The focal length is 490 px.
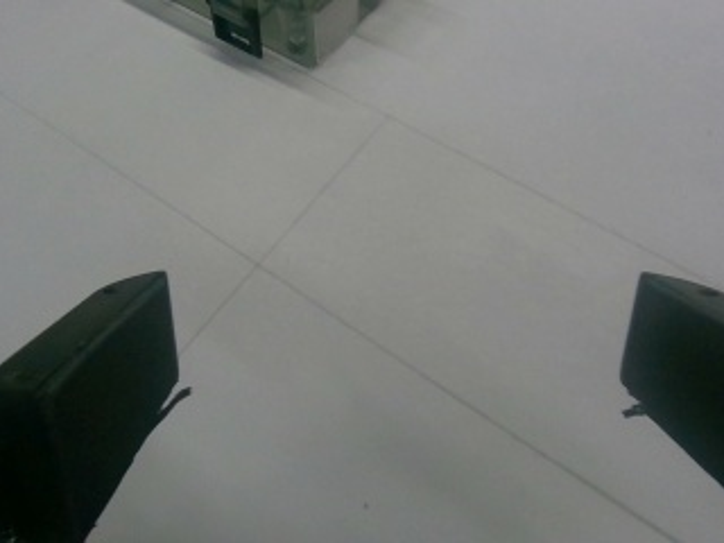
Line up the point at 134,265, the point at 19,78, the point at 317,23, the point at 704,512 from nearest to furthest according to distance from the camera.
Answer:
the point at 704,512, the point at 134,265, the point at 317,23, the point at 19,78

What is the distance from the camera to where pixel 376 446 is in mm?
166

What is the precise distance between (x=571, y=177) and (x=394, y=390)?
0.120 m

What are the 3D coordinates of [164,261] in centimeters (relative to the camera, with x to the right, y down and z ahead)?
(-7.9, -0.4, 19.4)

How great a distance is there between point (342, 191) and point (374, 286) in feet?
0.150

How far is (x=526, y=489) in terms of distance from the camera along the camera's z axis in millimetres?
161

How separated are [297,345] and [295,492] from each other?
0.050 metres

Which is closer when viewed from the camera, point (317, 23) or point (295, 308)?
point (295, 308)

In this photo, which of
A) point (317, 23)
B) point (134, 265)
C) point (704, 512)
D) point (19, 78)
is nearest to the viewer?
point (704, 512)

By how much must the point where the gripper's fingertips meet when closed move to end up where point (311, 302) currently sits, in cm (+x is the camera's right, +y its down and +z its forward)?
(-2.6, 0.5, 7.5)

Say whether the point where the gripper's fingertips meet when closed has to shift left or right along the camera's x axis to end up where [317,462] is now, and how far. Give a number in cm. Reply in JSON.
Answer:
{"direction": "left", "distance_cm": 2.1}

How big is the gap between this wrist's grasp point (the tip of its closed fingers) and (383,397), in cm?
7.1

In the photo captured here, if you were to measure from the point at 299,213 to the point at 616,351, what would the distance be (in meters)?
0.132

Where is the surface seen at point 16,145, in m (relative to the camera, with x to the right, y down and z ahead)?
(-0.157, -0.057, 0.219)

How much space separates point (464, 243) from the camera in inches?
7.84

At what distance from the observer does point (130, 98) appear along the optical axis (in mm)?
231

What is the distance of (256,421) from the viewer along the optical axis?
16.9cm

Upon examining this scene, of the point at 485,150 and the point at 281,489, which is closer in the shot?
the point at 281,489

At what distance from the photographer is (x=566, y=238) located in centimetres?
20.0

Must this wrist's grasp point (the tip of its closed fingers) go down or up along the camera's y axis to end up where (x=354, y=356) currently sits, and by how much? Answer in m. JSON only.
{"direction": "down", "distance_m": 0.024}

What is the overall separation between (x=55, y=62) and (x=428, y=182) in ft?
0.644

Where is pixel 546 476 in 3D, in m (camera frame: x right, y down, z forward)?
(0.061, 0.068, 0.163)

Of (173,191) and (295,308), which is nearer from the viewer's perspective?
(295,308)

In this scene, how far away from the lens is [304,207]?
205 mm

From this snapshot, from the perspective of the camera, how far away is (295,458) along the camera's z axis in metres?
0.164

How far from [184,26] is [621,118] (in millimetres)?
220

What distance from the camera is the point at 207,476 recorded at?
0.161 metres
